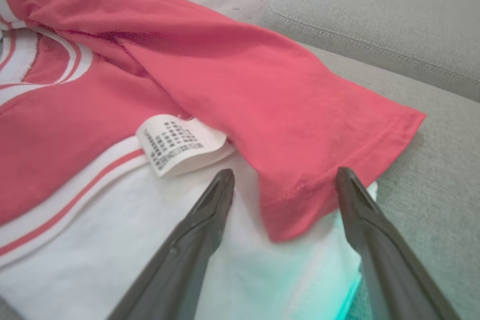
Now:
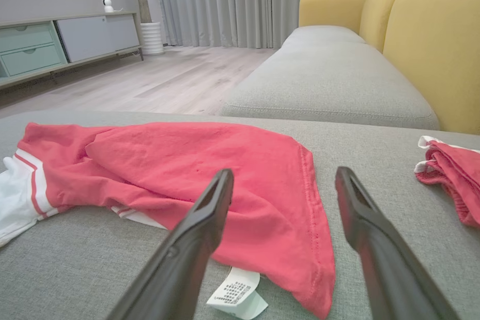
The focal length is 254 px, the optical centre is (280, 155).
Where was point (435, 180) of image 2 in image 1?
out of view
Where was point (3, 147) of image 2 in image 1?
out of view
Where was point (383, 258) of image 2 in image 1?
on the gripper
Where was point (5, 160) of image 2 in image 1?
out of view
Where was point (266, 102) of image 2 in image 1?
[330, 20]
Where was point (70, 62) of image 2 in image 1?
out of view
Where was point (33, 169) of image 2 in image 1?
out of view
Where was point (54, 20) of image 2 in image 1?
out of view
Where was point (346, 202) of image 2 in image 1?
on the gripper
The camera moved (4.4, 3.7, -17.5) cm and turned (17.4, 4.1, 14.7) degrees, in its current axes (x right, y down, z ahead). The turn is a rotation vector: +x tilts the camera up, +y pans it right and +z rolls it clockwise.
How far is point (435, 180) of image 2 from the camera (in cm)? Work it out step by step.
Match in image 1: out of view, so can't triangulate
Estimated depth ≈ 25.9 cm
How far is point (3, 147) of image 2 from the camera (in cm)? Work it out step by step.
Match in image 1: out of view, so can't triangulate
Estimated depth ≈ 35.7 cm
